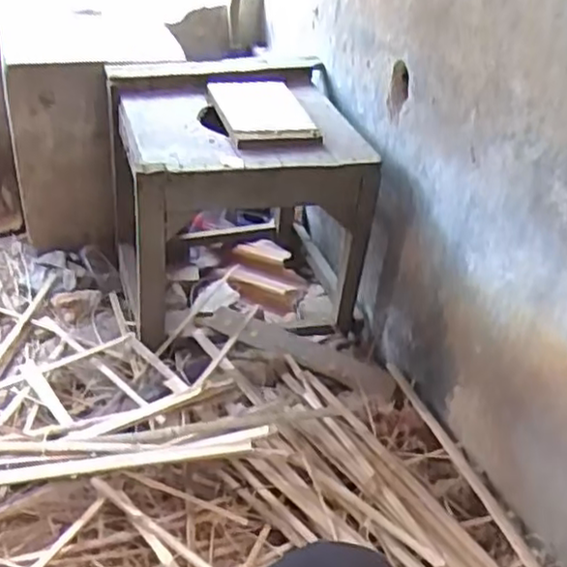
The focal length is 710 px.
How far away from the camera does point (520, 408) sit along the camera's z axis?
106.2 cm

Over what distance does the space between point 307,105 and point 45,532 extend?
3.117 ft

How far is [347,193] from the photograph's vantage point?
1.19 m

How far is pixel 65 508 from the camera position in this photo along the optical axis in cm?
106.3

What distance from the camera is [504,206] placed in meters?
1.02

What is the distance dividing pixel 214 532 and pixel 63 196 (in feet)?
3.21

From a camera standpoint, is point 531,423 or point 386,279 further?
point 386,279

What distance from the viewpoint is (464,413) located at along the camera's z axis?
1.19 m

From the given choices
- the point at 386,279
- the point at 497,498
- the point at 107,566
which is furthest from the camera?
the point at 386,279

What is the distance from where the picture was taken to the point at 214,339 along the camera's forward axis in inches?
54.43

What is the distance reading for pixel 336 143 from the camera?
54.28 inches

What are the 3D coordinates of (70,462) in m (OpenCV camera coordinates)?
(-0.316, 0.265, 1.038)

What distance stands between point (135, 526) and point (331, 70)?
3.482 ft

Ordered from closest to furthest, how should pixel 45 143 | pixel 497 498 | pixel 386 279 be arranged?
pixel 497 498
pixel 386 279
pixel 45 143

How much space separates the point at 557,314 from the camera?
0.94 metres

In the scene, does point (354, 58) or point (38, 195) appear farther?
point (38, 195)

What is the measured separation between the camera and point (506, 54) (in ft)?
3.16

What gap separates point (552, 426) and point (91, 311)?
93.9 centimetres

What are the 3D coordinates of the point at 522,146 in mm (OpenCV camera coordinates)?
(320, -184, 959)

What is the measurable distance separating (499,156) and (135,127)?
0.71m

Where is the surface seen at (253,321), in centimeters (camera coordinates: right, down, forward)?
(-6.0, 7.7, 142.9)

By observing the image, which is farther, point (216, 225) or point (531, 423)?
point (216, 225)

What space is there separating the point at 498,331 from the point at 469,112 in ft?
1.08
